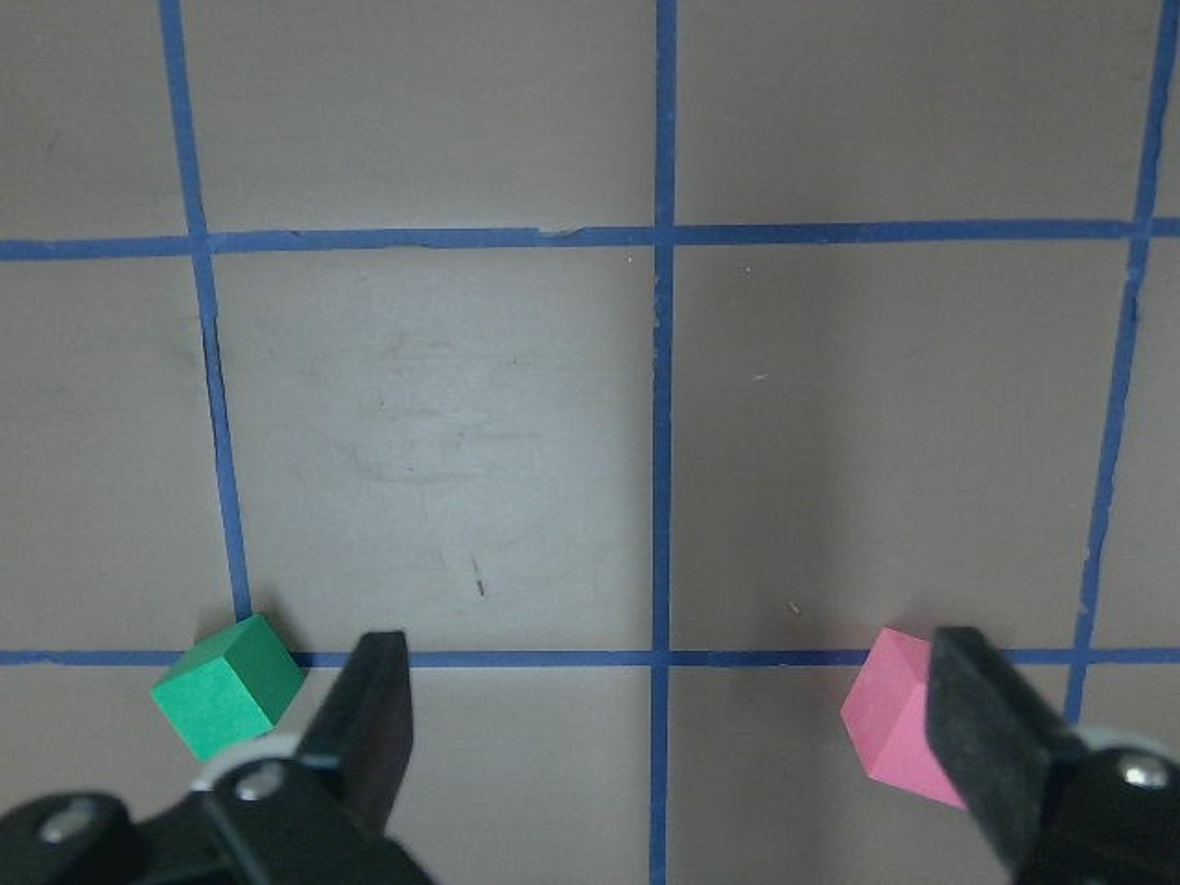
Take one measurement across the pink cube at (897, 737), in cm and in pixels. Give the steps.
Physical size ≈ 8.0 cm
Endpoints: (877, 640), (909, 790)
Size in pixels = √((909 − 877)² + (790 − 640)²) = 153 px
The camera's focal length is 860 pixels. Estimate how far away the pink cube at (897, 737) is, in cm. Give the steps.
Distance = focal length × physical size / size in pixels = 860 × 8.0 / 153 = 45.0 cm
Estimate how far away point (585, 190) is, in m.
0.43
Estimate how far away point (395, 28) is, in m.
0.41
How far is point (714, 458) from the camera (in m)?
0.46
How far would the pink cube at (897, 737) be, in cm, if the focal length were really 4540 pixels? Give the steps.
Distance = focal length × physical size / size in pixels = 4540 × 8.0 / 153 = 237.4 cm
